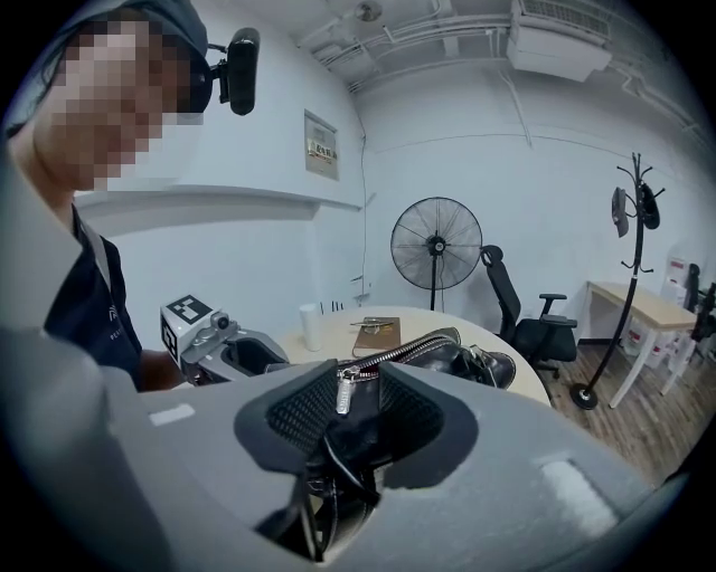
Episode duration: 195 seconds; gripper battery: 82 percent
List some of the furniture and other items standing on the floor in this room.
A round table, office chair, fan, coat stand and desk

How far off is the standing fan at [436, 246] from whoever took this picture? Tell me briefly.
125.3 centimetres or so.

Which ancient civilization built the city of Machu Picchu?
The Inca

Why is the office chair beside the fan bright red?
The office chair isn't red; it is black.

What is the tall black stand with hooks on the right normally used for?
It is normally used for hanging up coats, hats and bags.

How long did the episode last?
195 seconds

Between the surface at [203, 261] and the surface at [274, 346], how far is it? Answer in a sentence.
I'd say 89.9 centimetres.

